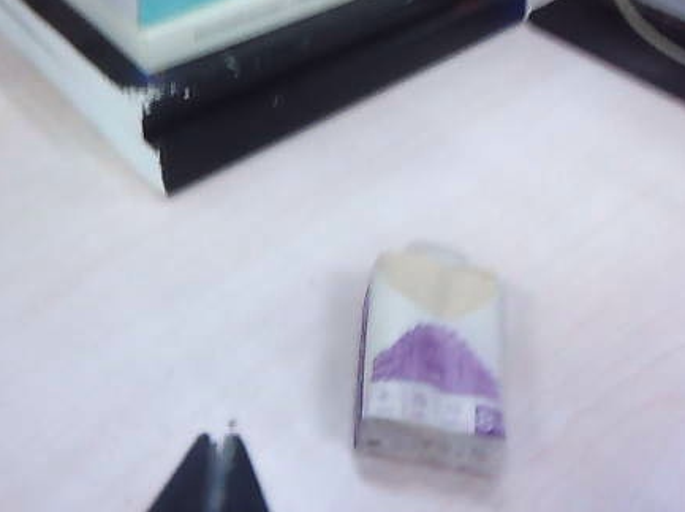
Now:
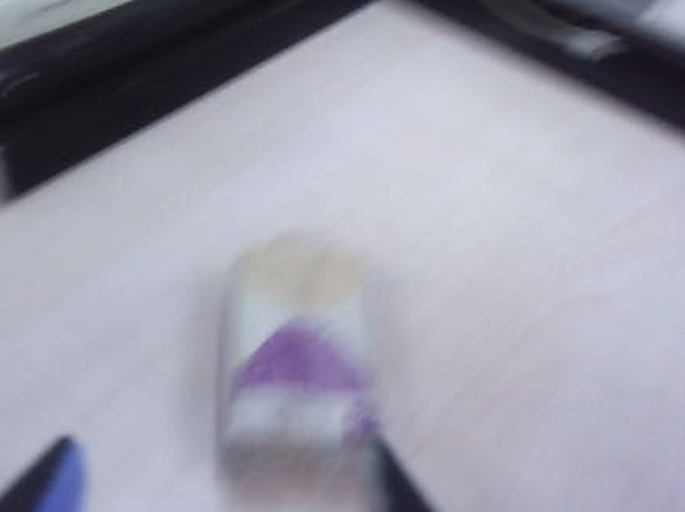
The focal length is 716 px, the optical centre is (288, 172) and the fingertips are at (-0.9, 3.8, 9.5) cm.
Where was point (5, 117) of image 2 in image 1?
[181, 118]
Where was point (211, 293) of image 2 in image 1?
[352, 287]
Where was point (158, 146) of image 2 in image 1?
[308, 151]
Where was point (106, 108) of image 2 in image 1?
[265, 114]
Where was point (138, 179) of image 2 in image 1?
[289, 180]
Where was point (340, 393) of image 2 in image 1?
[471, 394]
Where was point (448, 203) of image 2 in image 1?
[581, 227]
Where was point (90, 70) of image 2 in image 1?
[255, 81]
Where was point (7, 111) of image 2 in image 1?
[184, 112]
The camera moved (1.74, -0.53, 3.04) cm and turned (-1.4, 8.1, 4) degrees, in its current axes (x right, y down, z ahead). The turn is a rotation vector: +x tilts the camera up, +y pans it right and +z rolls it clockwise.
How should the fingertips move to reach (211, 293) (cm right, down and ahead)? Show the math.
Match in image 1: (352, 287)
Lens distortion: small
Without the rotation = (352, 287) rotated by (1.4, -8.1, -4) degrees = (258, 268)
Disparity in x = 258 - 211 = 47 px
Pixels from centre = 258 - 288 = -30 px
Depth = (focal length · move right - pixels from centre · move ahead) / disparity = (716 · 1.74 - (-30) · 3.04) / 47 = (1245.84 - (-91.2)) / 47 = 1337.04 / 47 = 28.4 cm
Right of the camera = (x - centre x) · depth / focal length = (211 - 288) · 28.4 / 716 = -3.1 cm
Down from the camera = (y - centre y) · depth / focal length = (293 - 172) · 28.4 / 716 = 4.8 cm
Offset = (right, down, depth) - fingertips = (-3.1, 4.8, 28.4) - (-0.9, 3.8, 9.5) = (-2.2, 1.0, 18.9) cm
Between the fingers? no
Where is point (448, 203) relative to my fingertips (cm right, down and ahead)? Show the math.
Match in image 1: (581, 227)
Lens distortion: small, but the shift is too small to rely on once the turn is undone
Depth ≈ 33.9 cm
Right of the camera = (x - centre x) · depth / focal length = (448 - 288) · 33.9 / 716 = 7.6 cm
Down from the camera = (y - centre y) · depth / focal length = (203 - 172) · 33.9 / 716 = 1.5 cm
Offset = (right, down, depth) - fingertips = (7.6, 1.5, 33.9) - (-0.9, 3.8, 9.5) = (8.5, -2.3, 24.4) cm
Between the fingers? no
